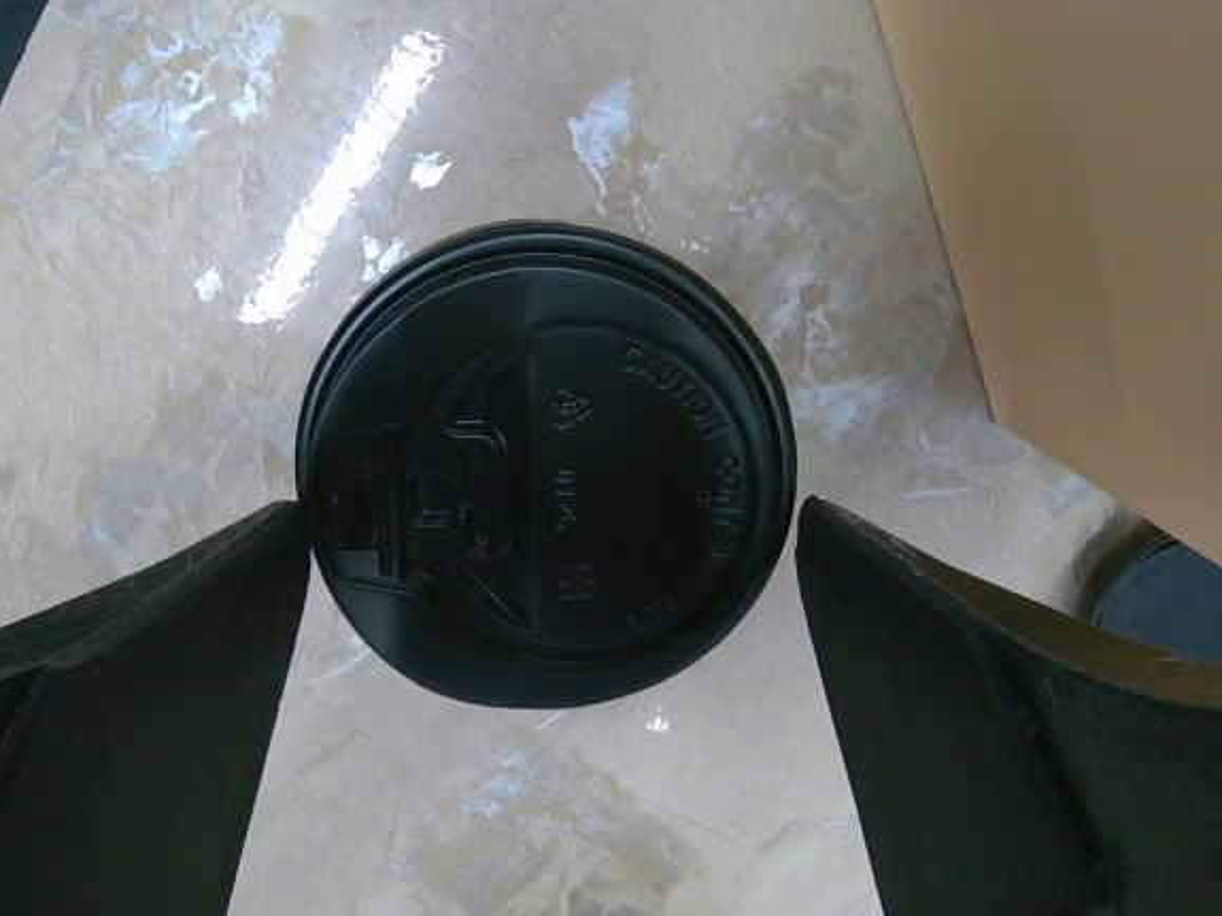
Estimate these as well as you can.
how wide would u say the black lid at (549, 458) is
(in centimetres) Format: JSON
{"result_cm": 8.4}

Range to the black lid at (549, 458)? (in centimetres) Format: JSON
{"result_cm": 13.7}

